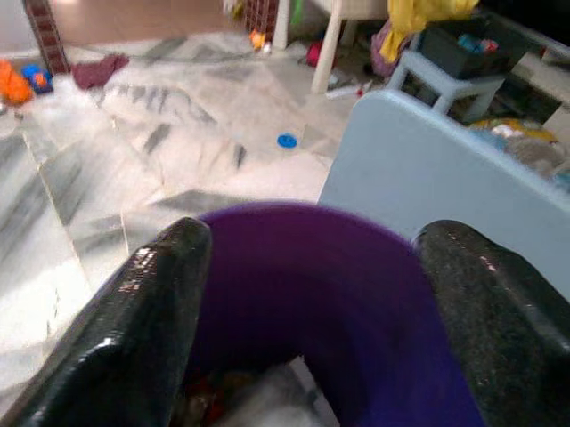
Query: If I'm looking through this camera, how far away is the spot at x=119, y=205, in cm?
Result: approx. 98.7cm
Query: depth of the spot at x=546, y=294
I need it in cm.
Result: approx. 6.4cm
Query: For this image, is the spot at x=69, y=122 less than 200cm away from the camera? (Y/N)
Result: Y
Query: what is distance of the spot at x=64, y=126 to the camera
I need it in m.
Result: approx. 1.162m
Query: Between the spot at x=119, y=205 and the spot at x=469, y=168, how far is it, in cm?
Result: approx. 90.8cm
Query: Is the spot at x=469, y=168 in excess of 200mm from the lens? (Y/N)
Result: Y
